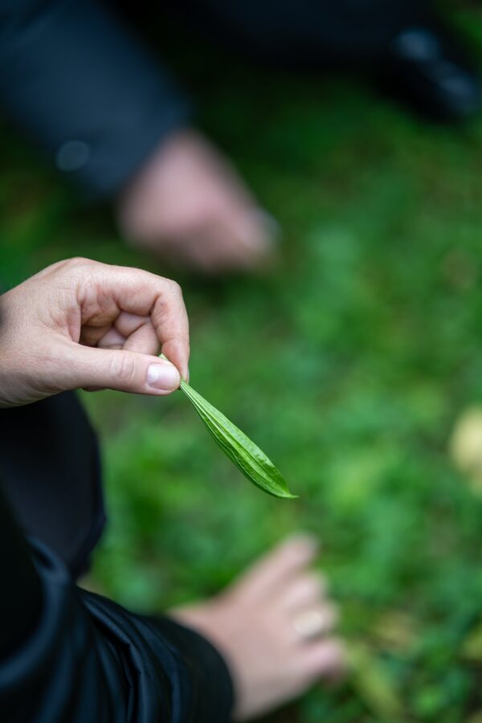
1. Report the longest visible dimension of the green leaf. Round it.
Roughly 8 centimeters.
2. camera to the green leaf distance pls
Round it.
About 52 centimeters from the camera.
